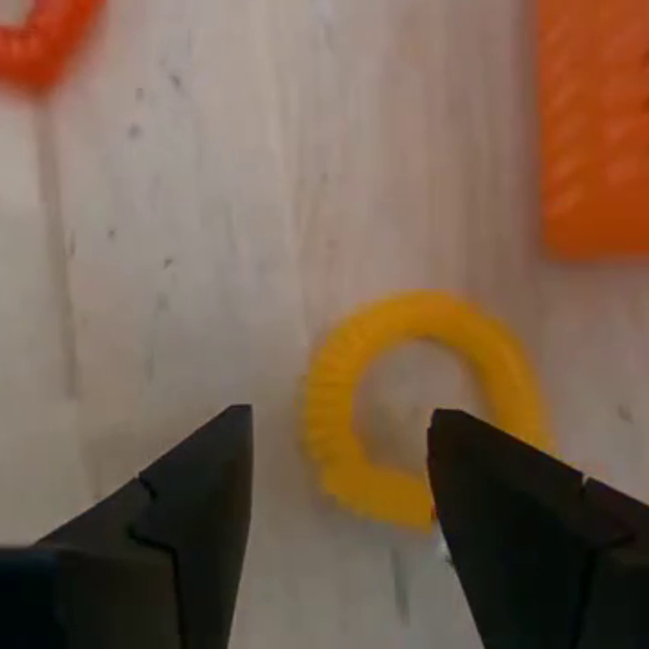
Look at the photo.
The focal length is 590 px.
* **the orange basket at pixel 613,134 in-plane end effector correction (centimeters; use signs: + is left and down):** -4.7, -5.1
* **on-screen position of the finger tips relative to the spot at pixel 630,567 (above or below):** above
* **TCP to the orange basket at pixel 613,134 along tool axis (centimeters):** 1.0
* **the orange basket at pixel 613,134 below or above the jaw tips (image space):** above
